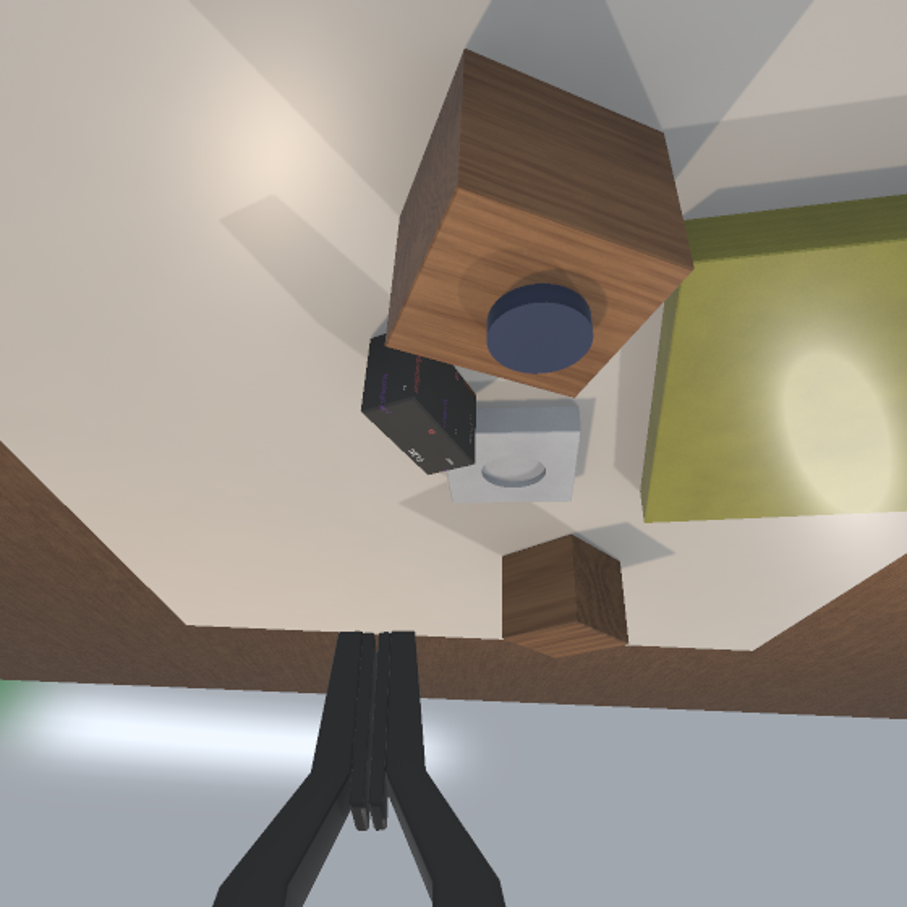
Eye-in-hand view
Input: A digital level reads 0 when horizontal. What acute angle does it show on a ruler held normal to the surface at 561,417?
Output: roughly 0 deg
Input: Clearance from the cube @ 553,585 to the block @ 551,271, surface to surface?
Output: roughly 219 mm
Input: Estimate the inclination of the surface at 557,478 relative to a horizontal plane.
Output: roughly 0 deg
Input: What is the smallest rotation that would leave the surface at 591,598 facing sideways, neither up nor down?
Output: roughly 0 deg
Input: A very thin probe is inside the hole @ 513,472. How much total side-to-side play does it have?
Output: roughly 32 mm
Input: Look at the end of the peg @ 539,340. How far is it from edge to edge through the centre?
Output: roughly 28 mm
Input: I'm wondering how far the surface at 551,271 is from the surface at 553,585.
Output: roughly 282 mm
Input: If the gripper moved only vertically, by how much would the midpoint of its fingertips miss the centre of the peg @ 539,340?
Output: roughly 34 mm
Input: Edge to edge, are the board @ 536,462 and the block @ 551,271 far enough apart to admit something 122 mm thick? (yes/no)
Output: no
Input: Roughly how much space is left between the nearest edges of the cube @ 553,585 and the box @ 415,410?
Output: roughly 157 mm
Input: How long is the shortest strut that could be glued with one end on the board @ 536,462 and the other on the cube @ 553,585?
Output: roughly 69 mm
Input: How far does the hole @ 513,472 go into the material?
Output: roughly 4 mm
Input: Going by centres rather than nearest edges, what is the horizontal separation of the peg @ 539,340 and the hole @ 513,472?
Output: roughly 152 mm
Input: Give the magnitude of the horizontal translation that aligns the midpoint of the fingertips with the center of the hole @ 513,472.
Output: roughly 164 mm
